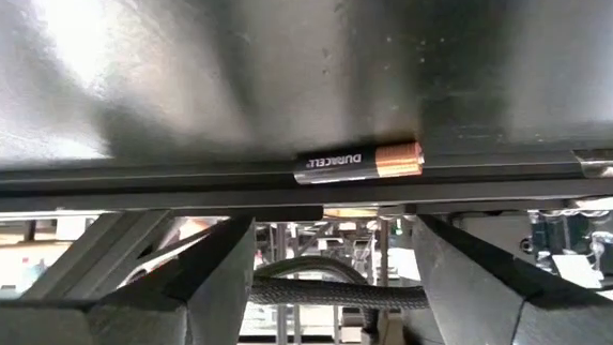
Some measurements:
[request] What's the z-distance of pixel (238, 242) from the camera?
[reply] ~8.7 cm
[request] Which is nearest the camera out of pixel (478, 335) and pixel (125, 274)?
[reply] pixel (478, 335)
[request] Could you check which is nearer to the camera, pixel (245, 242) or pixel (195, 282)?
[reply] pixel (195, 282)
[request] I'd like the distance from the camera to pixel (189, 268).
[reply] ~6.9 cm
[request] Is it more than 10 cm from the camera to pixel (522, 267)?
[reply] no
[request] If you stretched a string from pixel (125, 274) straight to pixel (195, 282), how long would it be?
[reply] ~11.3 cm
